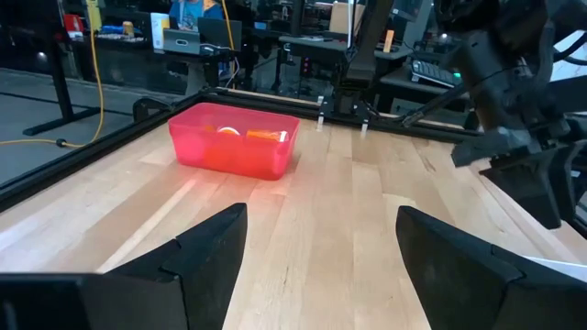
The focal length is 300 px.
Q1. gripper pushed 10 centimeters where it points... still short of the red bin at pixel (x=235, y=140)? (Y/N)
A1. Y

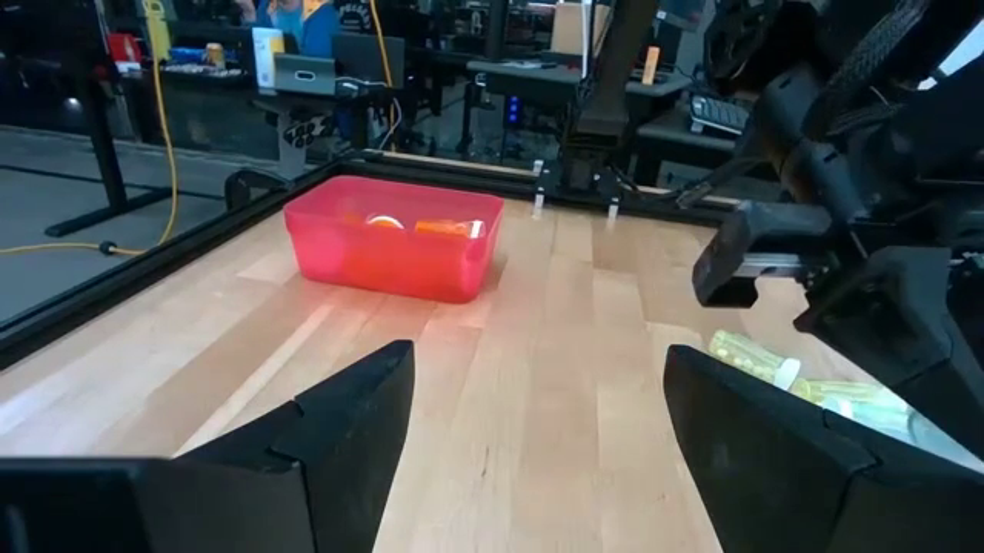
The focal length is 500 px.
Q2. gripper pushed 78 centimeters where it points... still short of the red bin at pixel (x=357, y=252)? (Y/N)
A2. N

